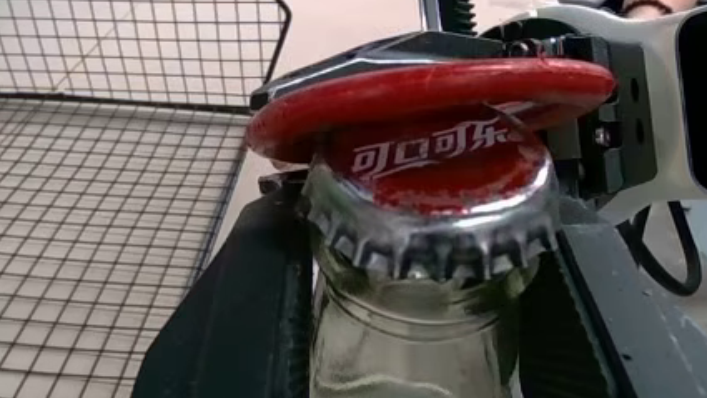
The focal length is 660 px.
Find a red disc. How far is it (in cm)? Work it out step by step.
Pixel: (554, 90)
Edge pixels: (248, 130), (612, 78)
Size in the image = √((612 − 248)² + (130 − 78)²) = 368 px
Actual size ≈ 4.4 cm
Distance = focal length × actual size / size in the image = 660 × 4.4 / 368 = 7.9 cm
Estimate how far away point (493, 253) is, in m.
0.064
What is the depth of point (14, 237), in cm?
31.6
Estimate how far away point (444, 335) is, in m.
0.074
